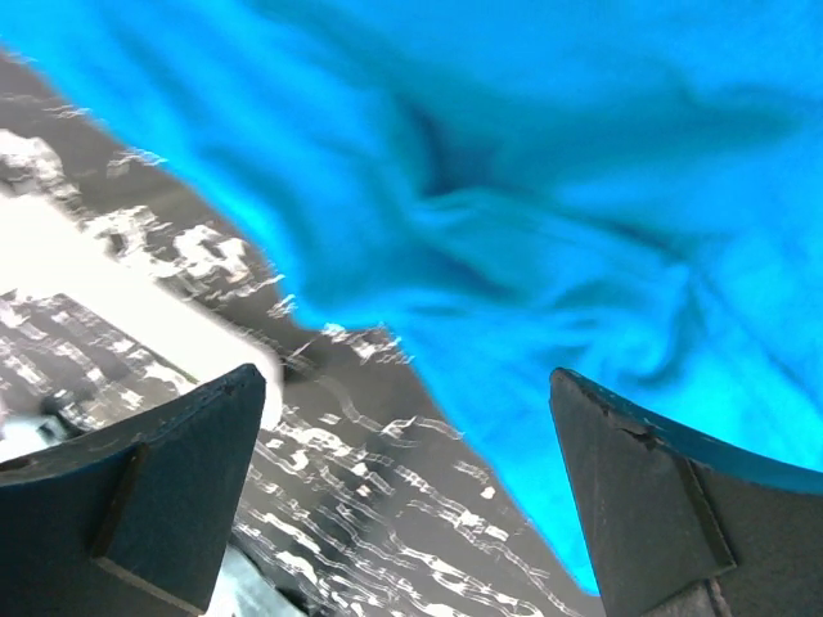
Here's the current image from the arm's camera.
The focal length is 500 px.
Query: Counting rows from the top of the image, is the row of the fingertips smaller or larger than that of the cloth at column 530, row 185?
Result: larger
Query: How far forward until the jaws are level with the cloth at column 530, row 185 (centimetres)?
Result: approximately 4.6 centimetres
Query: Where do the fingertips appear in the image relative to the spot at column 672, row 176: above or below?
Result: below
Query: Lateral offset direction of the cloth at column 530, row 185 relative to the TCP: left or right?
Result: right
